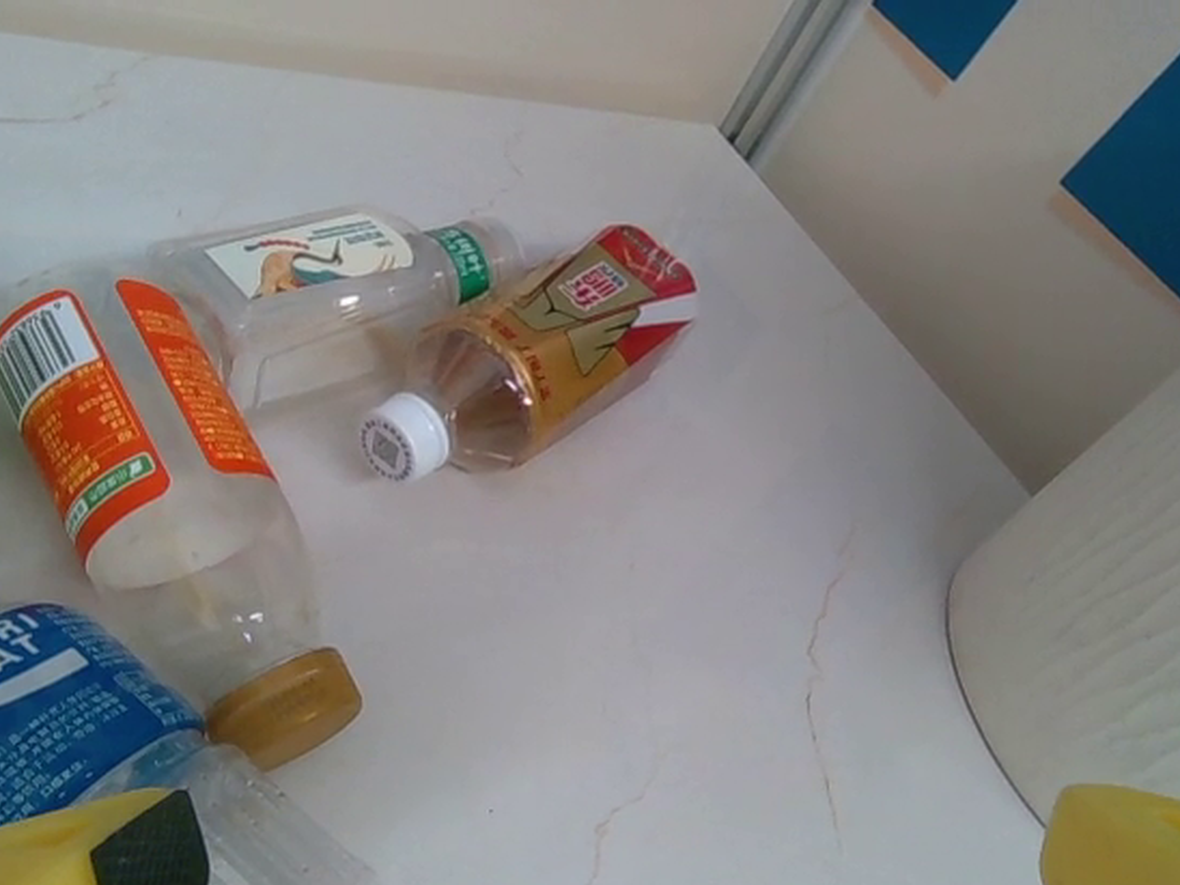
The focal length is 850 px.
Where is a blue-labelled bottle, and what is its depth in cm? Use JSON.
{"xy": [46, 690], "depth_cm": 17.9}
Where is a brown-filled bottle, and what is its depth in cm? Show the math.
Position in the image: (541, 356)
Edges: (486, 295), (569, 431)
Apparent size = √((569 − 486)² + (431 − 295)²) = 159 px
Real size ≈ 6.2 cm
Distance from the camera = focal length × real size / apparent size = 850 × 6.2 / 159 = 33.1 cm
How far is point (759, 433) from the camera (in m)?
0.46
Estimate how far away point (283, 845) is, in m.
0.19
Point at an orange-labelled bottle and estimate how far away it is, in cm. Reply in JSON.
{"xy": [132, 453], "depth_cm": 22.8}
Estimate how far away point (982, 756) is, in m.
0.39
